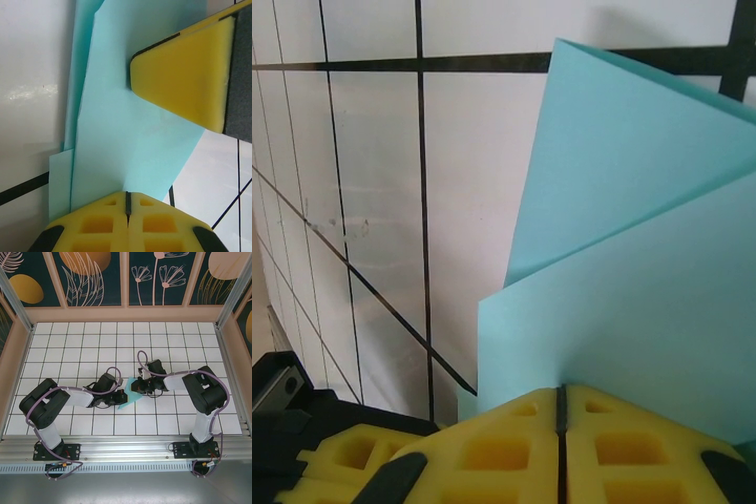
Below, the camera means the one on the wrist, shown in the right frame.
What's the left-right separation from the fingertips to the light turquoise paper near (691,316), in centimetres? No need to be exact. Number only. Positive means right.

2

